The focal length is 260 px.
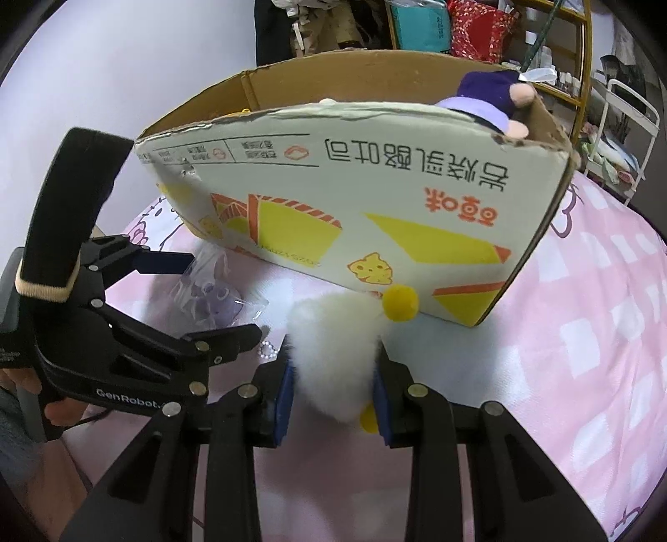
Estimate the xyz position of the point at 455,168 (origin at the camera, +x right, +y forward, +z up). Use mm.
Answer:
(34, 60, 30)

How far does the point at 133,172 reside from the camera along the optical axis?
74.5 cm

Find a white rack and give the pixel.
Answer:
(625, 121)

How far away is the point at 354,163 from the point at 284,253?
0.090 metres

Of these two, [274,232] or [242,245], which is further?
[242,245]

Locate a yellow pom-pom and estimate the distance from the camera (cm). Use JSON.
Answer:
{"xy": [399, 302], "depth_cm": 10.1}

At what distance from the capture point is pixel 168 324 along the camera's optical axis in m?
0.175

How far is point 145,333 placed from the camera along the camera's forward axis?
95 millimetres

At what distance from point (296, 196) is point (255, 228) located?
0.051m

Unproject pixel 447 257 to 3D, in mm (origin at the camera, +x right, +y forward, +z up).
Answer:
(44, 92, 8)

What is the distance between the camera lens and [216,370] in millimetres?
148

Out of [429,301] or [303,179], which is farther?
[429,301]

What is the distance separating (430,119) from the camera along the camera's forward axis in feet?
0.168

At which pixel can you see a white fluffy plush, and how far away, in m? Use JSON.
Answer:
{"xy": [333, 355], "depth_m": 0.090}

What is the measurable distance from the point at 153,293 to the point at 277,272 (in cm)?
12.9

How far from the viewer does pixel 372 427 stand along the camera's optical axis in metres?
0.108

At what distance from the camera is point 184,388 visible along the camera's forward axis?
0.085m

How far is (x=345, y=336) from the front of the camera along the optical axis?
94mm

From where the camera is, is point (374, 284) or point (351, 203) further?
point (374, 284)

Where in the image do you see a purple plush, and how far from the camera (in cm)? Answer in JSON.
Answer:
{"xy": [492, 99], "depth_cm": 8.1}

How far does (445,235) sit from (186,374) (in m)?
0.118
